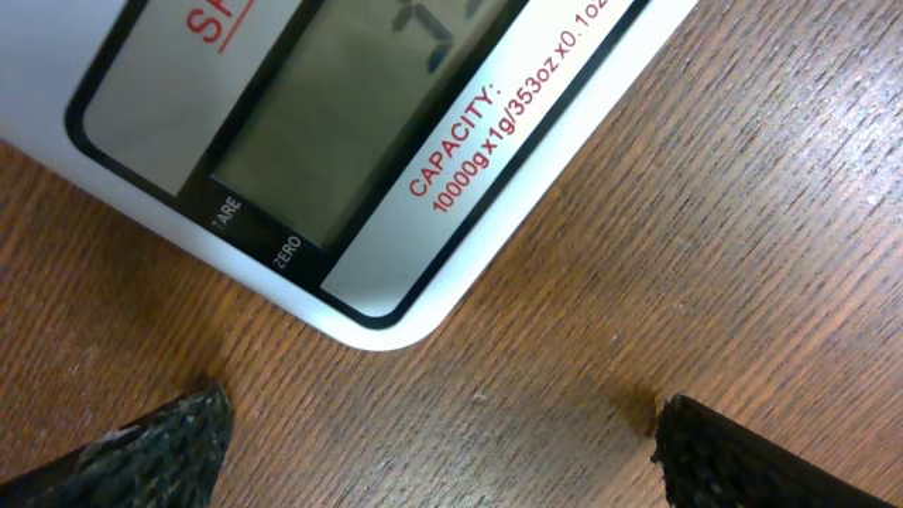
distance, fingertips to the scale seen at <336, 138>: 0.06 metres
